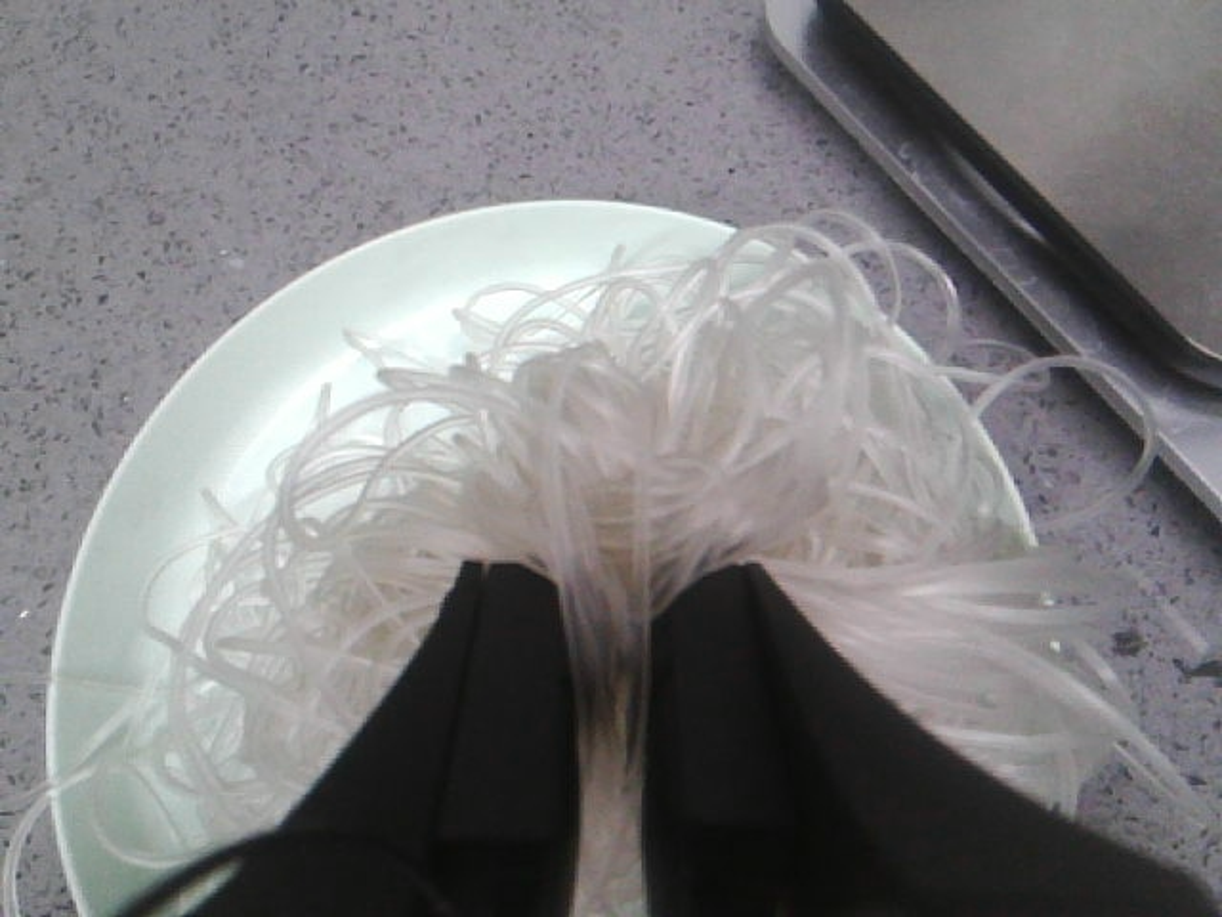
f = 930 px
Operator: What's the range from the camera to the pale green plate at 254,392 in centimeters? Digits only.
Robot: 20.4
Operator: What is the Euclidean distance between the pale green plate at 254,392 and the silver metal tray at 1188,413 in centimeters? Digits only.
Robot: 19.0
